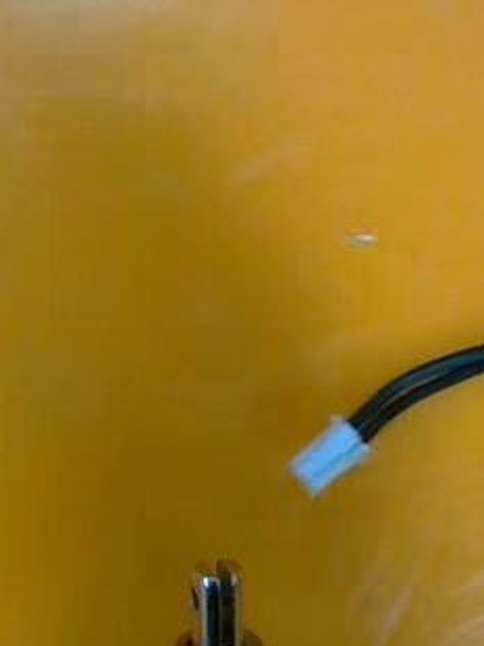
How much distance separates the camera from pixel <67, 551>?
99 millimeters
Could you work out the distance between pixel <121, 522> and pixel <163, 622>?
15 millimeters
What depth does the camera see pixel <163, 622> at?
102 millimeters
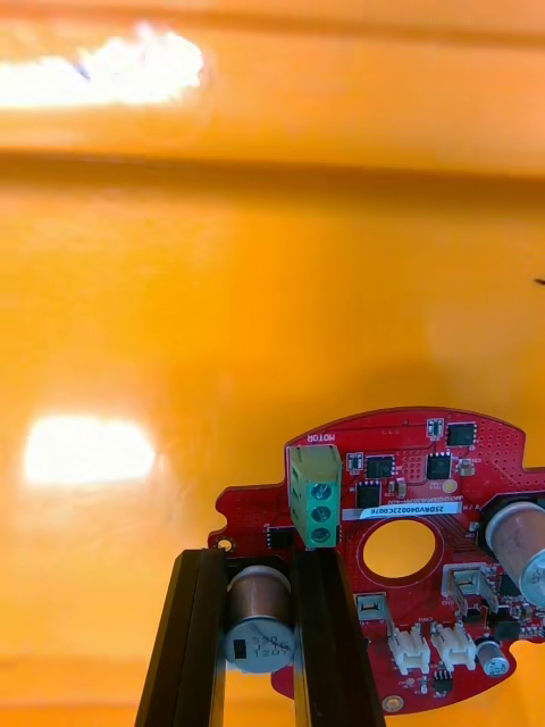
How much distance separates the camera from the red circuit board at <460, 545>?
120 millimeters
Could you work out the distance between pixel <522, 668> and the red circuit board at <460, 545>?
166 millimeters
What depth does the camera see pixel <509, 203> at?
128 millimeters
